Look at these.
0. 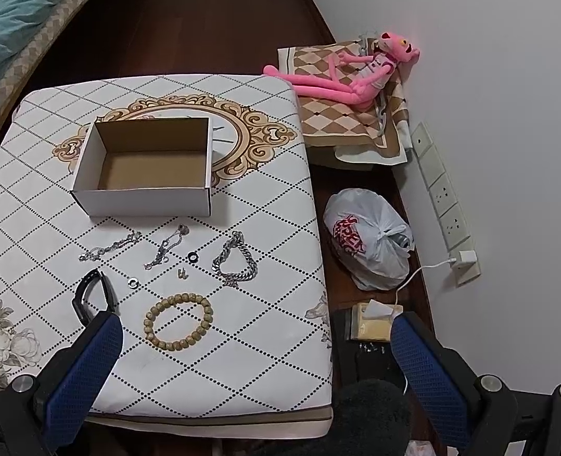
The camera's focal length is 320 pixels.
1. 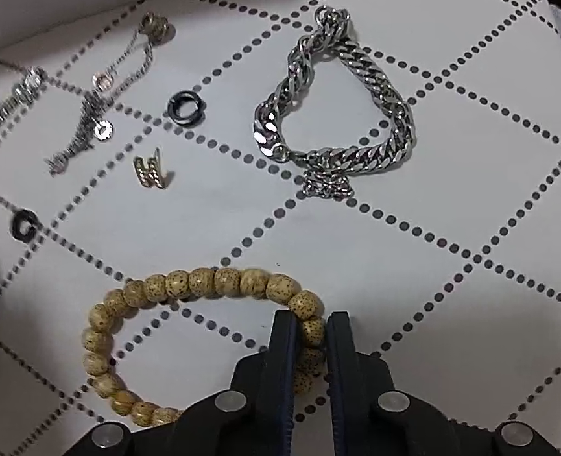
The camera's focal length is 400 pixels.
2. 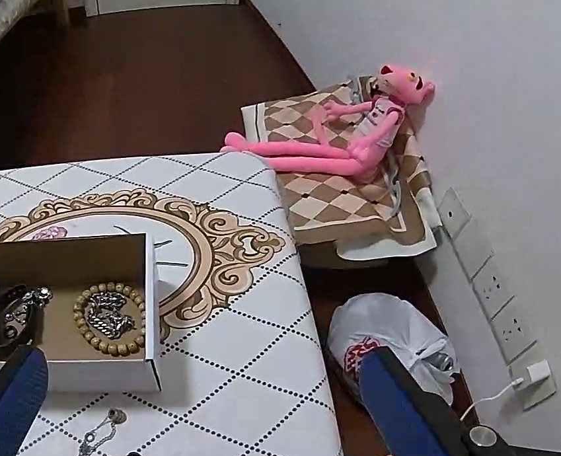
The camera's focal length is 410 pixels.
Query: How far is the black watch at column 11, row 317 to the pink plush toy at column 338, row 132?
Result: 81.3cm
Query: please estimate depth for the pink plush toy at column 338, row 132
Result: 95.8cm
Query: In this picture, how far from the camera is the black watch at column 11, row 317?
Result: 32.5cm
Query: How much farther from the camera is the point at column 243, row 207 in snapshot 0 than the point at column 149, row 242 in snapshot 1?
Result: 30.5cm
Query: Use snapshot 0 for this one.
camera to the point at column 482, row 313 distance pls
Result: 60.1cm
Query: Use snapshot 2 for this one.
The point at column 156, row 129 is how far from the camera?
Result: 129.3cm
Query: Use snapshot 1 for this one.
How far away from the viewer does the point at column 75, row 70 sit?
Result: 15.0cm
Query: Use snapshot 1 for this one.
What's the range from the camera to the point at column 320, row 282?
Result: 13.1cm
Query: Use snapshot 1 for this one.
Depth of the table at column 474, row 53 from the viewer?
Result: 13.5cm
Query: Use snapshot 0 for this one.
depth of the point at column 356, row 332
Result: 76.6cm
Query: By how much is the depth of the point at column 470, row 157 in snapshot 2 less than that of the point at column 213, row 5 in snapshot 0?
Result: 82.2cm
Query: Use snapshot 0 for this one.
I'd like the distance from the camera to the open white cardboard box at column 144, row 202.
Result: 37.8cm
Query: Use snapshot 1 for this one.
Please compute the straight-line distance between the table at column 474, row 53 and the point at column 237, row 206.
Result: 11.0cm
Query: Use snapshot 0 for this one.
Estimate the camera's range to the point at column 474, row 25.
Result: 51.6cm
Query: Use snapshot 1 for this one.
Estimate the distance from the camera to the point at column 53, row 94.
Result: 15.0cm
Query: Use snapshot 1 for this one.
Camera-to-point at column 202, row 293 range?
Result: 13.3cm
